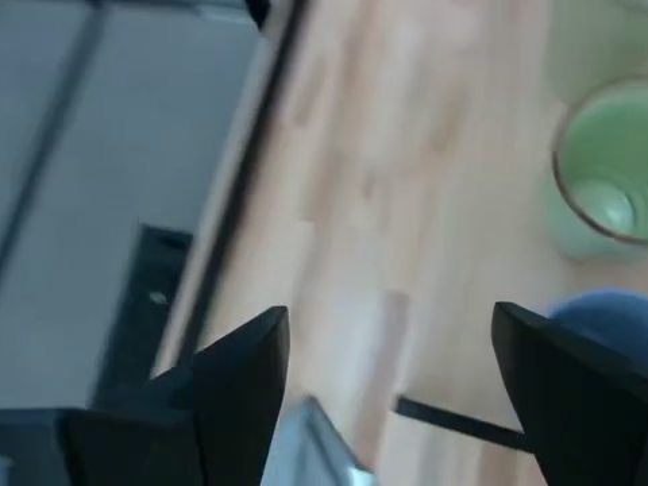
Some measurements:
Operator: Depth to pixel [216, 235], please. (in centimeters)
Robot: approx. 53 centimeters
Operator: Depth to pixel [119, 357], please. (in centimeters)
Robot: approx. 84 centimeters
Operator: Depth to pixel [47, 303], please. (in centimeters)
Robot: approx. 166 centimeters
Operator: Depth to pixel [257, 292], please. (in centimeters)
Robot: approx. 51 centimeters
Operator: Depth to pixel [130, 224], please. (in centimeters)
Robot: approx. 165 centimeters
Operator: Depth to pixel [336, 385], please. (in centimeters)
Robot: approx. 46 centimeters
